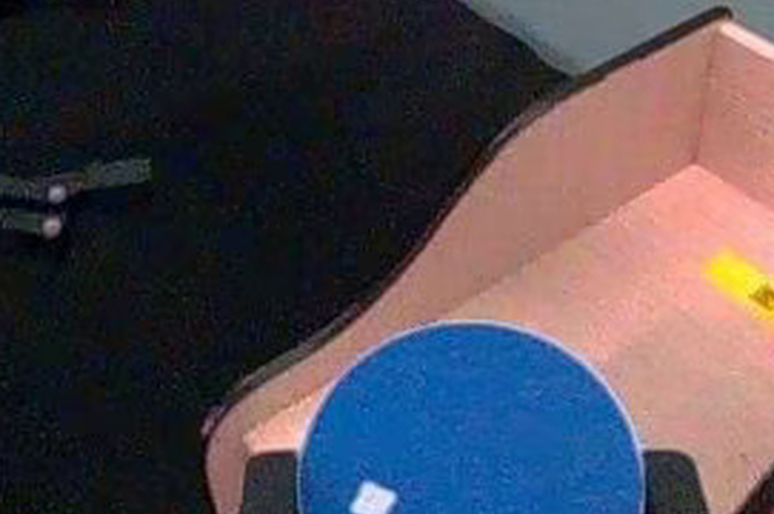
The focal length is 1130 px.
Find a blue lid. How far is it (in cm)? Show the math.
Pixel: (472, 464)
Edges: (298, 488), (641, 488)
Apparent size = 641 - 298 = 343 px
True size ≈ 4.6 cm
Depth = focal length * true size / apparent size = 1130 * 4.6 / 343 = 15.2 cm
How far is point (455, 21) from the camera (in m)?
0.586
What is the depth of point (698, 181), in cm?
35.9
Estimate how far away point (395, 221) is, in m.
0.473
